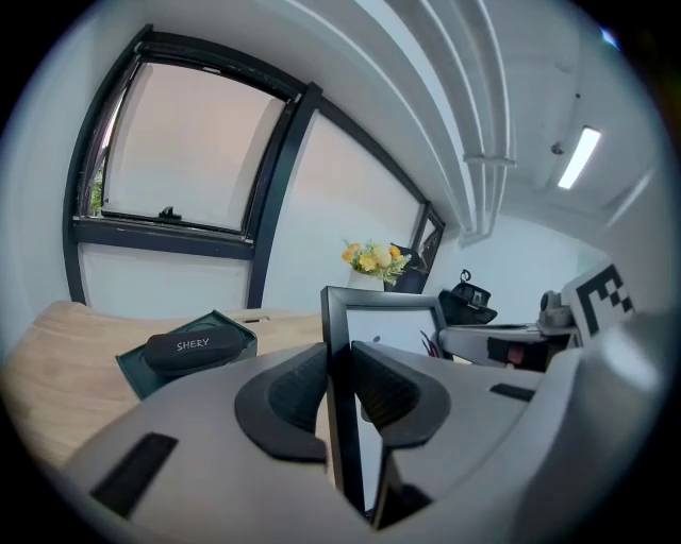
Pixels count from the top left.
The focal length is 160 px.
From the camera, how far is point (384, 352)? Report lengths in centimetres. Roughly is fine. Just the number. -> 9
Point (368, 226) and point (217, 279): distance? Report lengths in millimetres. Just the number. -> 1077
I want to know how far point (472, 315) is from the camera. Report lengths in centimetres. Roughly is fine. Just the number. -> 103
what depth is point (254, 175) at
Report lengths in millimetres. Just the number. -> 699
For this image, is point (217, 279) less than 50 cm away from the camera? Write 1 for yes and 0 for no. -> 0
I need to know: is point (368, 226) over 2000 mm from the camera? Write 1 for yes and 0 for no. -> 0
